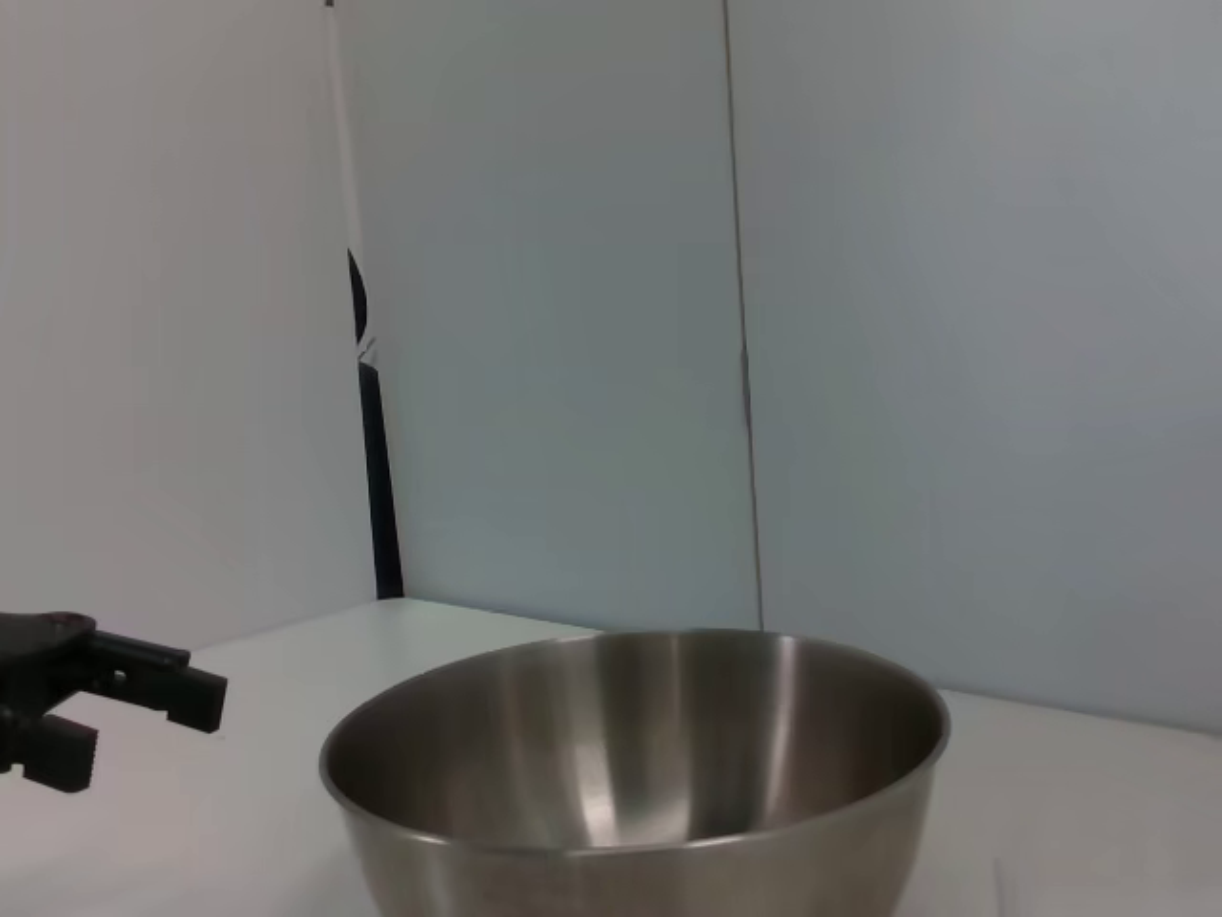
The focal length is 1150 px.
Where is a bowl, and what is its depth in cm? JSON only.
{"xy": [640, 767], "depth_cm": 52.4}
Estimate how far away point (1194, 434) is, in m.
0.583
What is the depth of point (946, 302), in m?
0.658
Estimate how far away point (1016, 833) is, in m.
0.518
